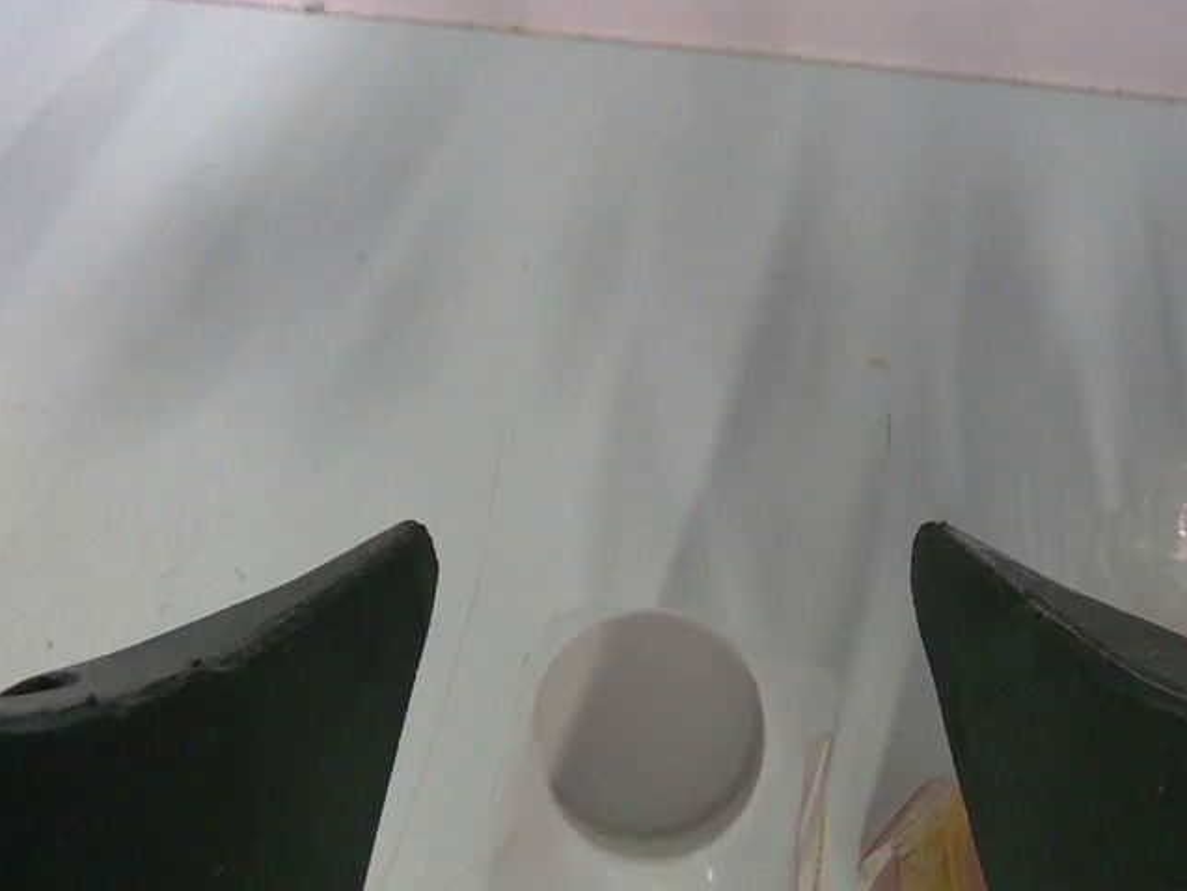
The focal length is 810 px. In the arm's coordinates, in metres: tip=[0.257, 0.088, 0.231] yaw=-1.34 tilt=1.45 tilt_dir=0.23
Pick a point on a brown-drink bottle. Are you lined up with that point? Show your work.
Brown-drink bottle: at (927, 849)
Where the gripper would land if lowered straight down: (700, 770)
Gap right in the picture ≈ 0.068 m
Gap up in the picture ≈ -0.041 m
Picture right, in the arm's axes = (cos(yaw), sin(yaw)) = (cos(-1.34), sin(-1.34)) = (0.229, -0.973)
Picture up, in the arm's axes = (-sin(yaw), cos(yaw)) = (0.973, 0.229)
Move = gap right * picture right + gap up * picture up = 0.068 * (0.229, -0.973) + (-0.041) * (0.973, 0.229) = (-0.024, -0.076) m
Goal = tip + move = (0.257, 0.088) + (-0.024, -0.076) = (0.233, 0.012) m
Length of the move = sqrt((-0.024)^2 + (-0.076)^2) = 0.080 m
Lined up (within 0.02 m)? 0.080 >= 0.02, so no
